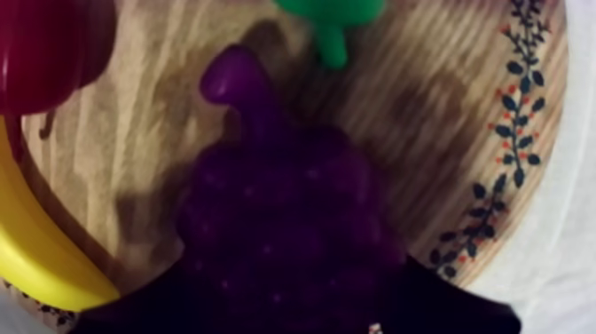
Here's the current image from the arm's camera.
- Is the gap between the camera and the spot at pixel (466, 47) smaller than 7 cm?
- no
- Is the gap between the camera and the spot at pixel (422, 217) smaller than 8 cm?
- no
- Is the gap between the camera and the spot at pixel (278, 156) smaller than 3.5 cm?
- no
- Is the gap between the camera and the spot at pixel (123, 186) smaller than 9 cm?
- no
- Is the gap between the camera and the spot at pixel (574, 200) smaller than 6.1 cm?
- no
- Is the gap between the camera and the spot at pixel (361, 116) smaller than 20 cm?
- yes
